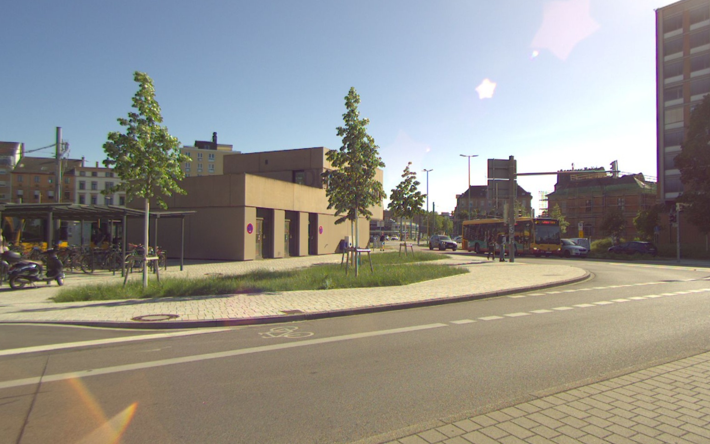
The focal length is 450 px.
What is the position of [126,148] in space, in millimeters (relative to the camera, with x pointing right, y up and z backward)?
(-6182, 1891, -12053)

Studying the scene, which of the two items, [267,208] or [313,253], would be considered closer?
[267,208]

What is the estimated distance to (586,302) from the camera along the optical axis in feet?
31.2

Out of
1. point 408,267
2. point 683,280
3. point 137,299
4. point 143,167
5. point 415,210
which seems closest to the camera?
point 137,299

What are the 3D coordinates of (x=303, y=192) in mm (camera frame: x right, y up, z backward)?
(-3457, 1897, -30329)

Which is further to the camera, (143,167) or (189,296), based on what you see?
(143,167)

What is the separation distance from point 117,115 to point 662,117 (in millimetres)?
85962

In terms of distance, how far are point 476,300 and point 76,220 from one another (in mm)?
22935

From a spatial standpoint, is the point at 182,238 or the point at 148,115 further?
the point at 182,238

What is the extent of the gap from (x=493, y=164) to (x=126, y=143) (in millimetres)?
21393

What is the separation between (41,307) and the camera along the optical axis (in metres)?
8.87

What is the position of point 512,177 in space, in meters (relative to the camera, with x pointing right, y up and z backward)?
(9.65, 2.67, -28.08)

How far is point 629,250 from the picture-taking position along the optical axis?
116 ft

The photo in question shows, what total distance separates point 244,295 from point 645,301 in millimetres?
8745

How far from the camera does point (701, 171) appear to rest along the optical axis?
158 feet

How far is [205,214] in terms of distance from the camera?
2515 cm

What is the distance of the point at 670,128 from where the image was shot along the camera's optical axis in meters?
74.3

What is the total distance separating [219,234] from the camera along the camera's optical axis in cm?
2471

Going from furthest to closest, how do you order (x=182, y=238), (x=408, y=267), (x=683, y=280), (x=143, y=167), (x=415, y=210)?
(x=415, y=210)
(x=182, y=238)
(x=408, y=267)
(x=683, y=280)
(x=143, y=167)

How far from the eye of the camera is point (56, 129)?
2425 cm

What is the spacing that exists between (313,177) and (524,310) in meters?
25.6

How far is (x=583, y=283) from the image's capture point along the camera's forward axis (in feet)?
43.2

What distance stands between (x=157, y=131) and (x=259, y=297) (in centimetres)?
557
